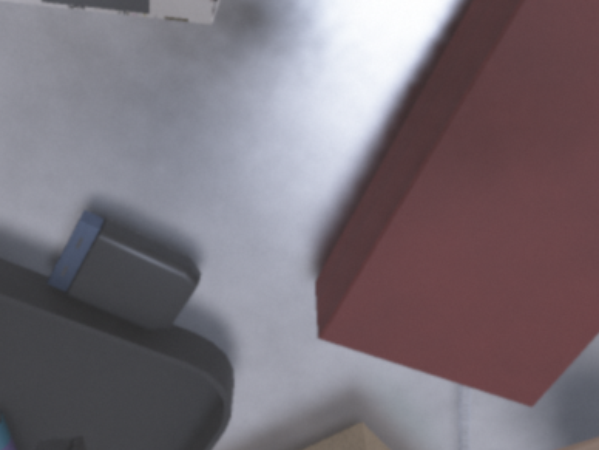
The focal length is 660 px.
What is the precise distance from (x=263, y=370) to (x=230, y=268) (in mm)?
52

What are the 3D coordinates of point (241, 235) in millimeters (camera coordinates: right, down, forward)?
(-20, 4, 231)

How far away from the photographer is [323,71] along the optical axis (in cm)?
19.9

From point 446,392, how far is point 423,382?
1.2 cm

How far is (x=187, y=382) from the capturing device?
0.873 feet

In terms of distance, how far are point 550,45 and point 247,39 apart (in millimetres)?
83

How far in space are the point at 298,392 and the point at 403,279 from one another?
94mm

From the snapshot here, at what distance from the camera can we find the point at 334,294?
0.216 meters

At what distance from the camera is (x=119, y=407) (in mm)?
273

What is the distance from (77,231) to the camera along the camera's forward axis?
21.9 centimetres

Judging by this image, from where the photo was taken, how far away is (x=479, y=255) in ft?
0.651

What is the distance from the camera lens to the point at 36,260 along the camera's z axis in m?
0.236

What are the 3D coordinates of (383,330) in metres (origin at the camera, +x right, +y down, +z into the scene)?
(0.027, 0.034, 0.214)

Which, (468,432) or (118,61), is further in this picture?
(468,432)

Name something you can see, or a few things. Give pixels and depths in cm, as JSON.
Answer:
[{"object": "hex key", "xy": [467, 444], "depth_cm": 28.6}, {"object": "tray", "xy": [39, 385], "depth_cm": 26.6}, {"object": "plug", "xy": [125, 272], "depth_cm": 22.6}, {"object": "box", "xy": [525, 170], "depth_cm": 18.3}]

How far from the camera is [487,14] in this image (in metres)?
0.174
